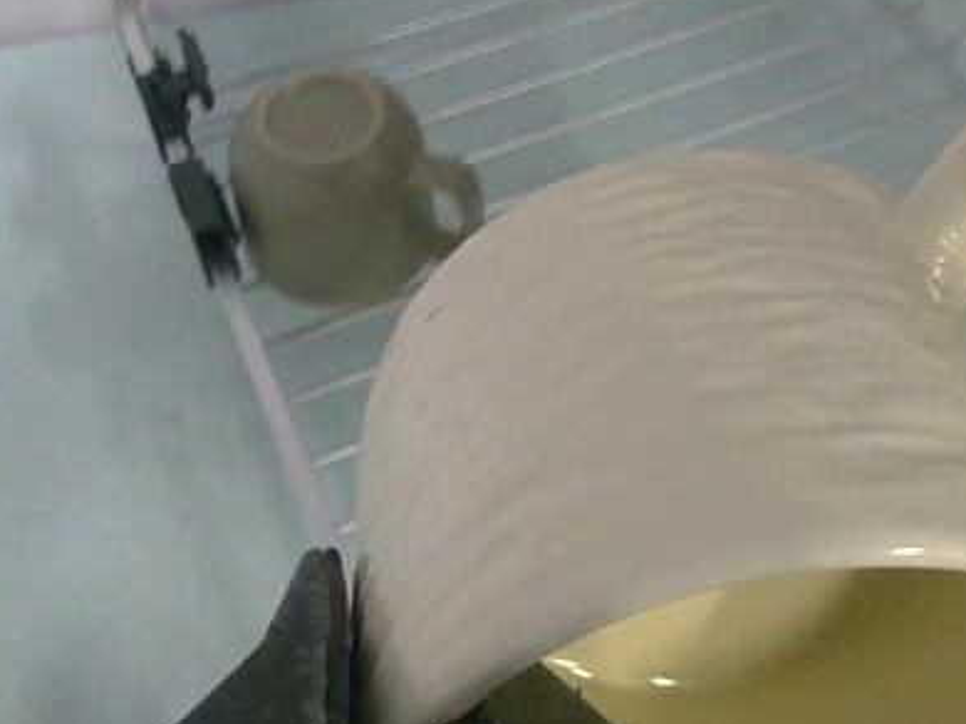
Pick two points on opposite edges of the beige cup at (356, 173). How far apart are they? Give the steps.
Real size ~ 6.9 cm
Opposite edges: (257, 269), (416, 115)
Apparent size = sqrt((416 - 257)**2 + (269 - 115)**2) = 221 px
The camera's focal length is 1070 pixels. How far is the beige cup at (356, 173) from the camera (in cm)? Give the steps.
Distance from the camera = focal length * real size / apparent size = 1070 * 6.9 / 221 = 33.4 cm
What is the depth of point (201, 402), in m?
0.392
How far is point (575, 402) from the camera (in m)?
0.103
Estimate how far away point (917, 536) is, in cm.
8.1
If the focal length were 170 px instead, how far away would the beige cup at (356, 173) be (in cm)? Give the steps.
Distance from the camera = focal length * real size / apparent size = 170 * 6.9 / 221 = 5.3 cm
